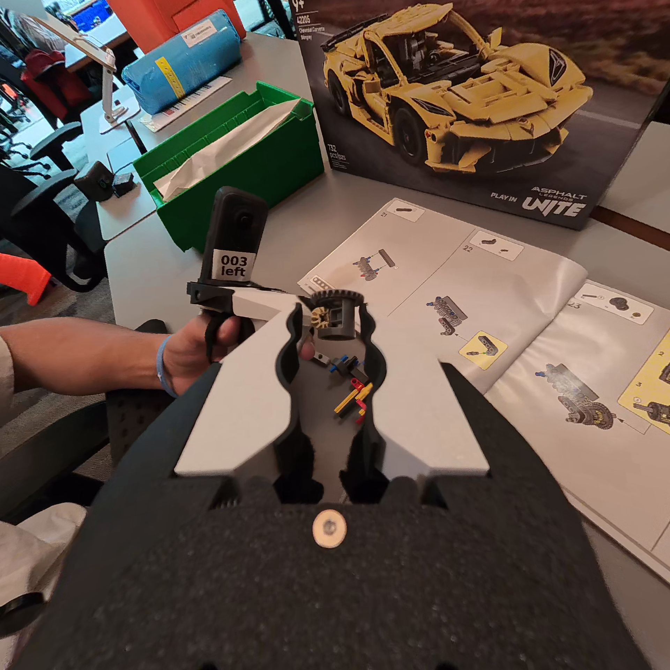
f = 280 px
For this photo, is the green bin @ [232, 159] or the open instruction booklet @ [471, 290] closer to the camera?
The open instruction booklet.

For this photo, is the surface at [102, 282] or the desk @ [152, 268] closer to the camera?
The desk @ [152, 268].

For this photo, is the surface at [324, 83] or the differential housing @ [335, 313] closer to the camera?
The differential housing @ [335, 313].

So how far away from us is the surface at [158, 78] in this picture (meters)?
Approximately 0.847 meters.

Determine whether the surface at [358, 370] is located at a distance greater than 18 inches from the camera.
No.

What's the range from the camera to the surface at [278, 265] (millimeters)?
Approximately 420 millimeters.

